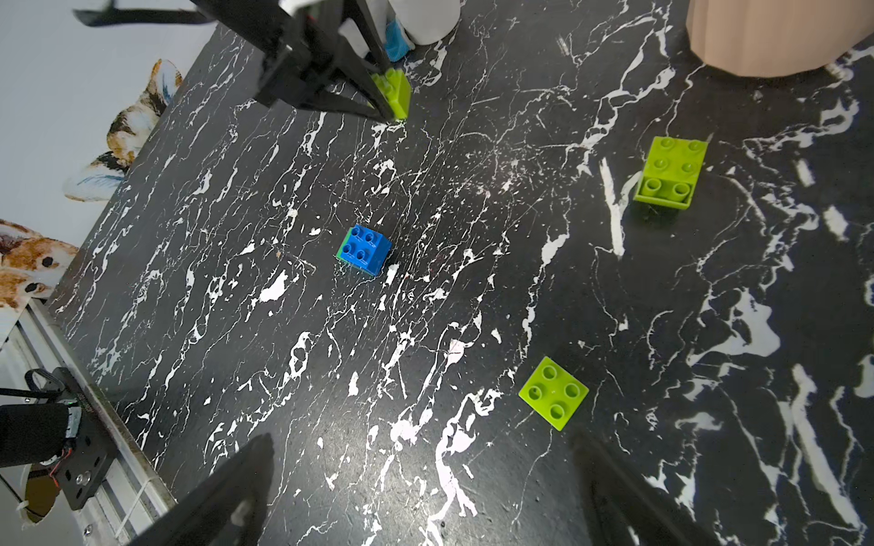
In the left-right direction, the blue brick located at x=365, y=247 is displaced from the claw by 6 cm to the left.
The arm's lateral step to align the jaws with the square lime brick located at x=553, y=393 is 8 cm to the right.
